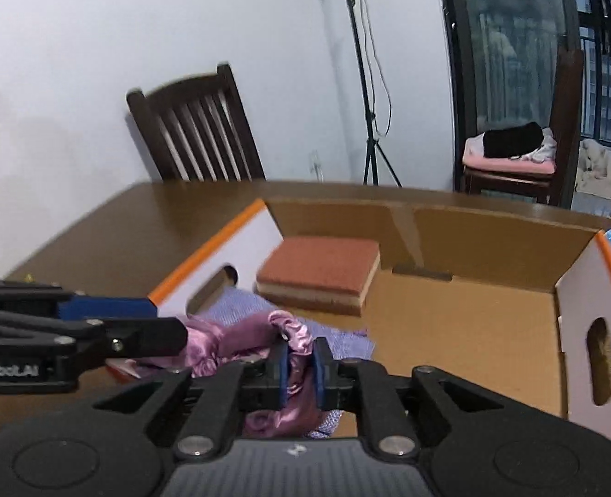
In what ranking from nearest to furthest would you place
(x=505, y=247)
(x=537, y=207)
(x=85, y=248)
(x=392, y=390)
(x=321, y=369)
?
(x=392, y=390) → (x=321, y=369) → (x=505, y=247) → (x=537, y=207) → (x=85, y=248)

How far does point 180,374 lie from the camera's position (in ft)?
0.283

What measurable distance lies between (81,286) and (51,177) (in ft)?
1.238

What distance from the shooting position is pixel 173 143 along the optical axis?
834mm

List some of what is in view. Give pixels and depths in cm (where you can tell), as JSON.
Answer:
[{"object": "pink cloth", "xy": [250, 337]}, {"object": "box", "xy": [486, 226], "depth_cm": 26.3}]

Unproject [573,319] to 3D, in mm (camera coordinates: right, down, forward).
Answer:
(210, 52, 203)

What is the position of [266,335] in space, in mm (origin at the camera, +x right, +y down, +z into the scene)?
(-16, 36, 137)

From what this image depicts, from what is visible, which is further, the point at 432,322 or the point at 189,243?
the point at 189,243

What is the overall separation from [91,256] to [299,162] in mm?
1117

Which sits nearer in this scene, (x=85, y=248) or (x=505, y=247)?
(x=505, y=247)

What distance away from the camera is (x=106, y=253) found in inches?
19.30

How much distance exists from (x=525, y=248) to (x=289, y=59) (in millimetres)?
1354

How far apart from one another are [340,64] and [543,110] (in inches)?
43.87

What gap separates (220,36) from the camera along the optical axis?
3.163ft

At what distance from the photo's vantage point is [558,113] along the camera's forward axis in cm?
106.1

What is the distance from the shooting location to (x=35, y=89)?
1.696 ft

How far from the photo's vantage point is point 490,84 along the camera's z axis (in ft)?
4.697

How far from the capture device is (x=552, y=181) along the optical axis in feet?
3.520
